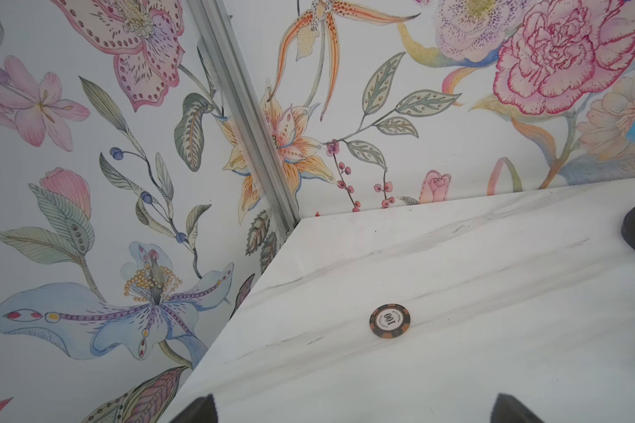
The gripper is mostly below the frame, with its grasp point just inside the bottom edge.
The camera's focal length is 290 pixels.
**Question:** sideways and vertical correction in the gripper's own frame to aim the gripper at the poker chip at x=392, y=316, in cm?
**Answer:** right: 3.6 centimeters; down: 9.5 centimeters

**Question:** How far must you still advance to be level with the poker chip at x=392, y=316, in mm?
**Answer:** approx. 165 millimeters

